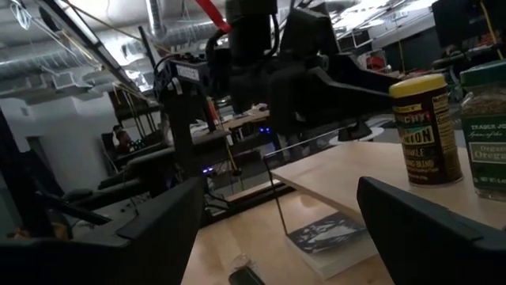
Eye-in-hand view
In the wrist view, how should the gripper be shifted to sit in line with the jar at column 484, row 79?
A. 16 cm left and 3 cm up B. 16 cm right and 3 cm up C. 16 cm right and 3 cm down D. 16 cm left and 3 cm down
=> B.
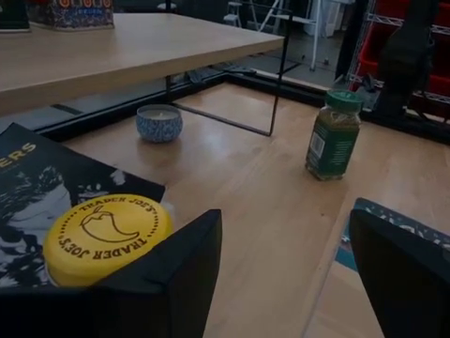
In the wrist view, how should the gripper be shifted to sit in line with the yellow cap?
A. 7 cm right and 1 cm down B. 7 cm left and 1 cm down
=> B.
